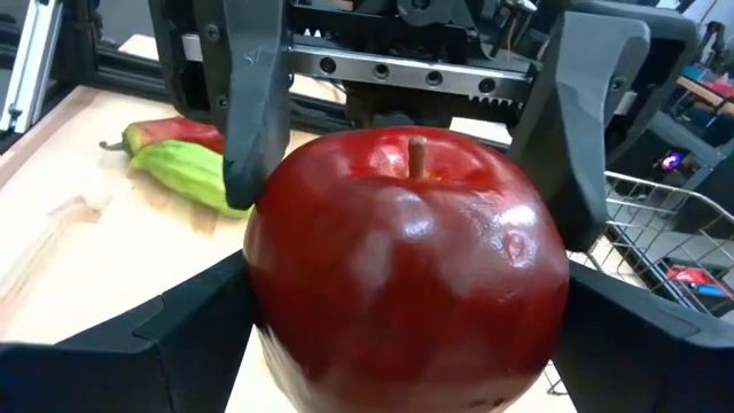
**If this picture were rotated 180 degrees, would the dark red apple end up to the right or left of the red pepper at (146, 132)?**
Left.

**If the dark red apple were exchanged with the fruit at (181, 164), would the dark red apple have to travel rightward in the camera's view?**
No.

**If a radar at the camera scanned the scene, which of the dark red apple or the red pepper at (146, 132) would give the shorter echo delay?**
The dark red apple.

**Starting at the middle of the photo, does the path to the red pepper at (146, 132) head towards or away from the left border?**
Towards.

